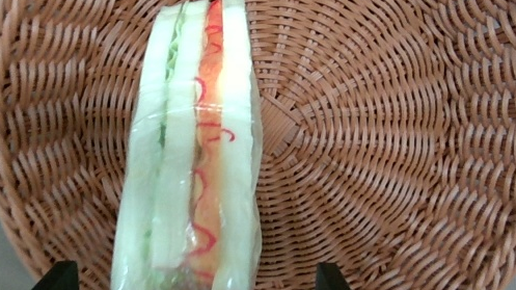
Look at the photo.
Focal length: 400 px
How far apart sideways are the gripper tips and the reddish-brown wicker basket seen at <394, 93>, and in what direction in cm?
right by 10.8
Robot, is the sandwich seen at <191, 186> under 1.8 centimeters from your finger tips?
No.
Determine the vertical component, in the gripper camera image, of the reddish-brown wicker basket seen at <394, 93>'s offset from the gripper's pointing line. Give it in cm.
up by 6.7
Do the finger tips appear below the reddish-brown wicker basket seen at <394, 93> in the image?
Yes.
